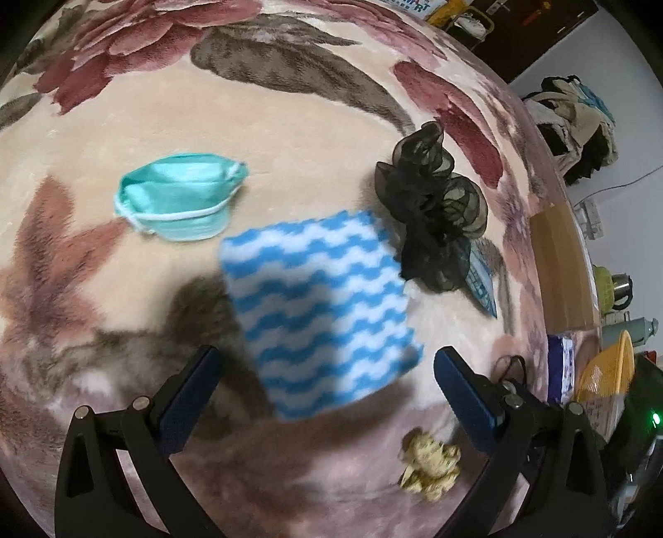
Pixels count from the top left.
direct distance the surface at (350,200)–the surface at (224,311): 10.4 cm
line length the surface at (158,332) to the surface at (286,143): 15.3 cm
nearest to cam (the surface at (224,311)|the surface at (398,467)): The surface at (224,311)
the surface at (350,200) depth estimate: 16.4 cm
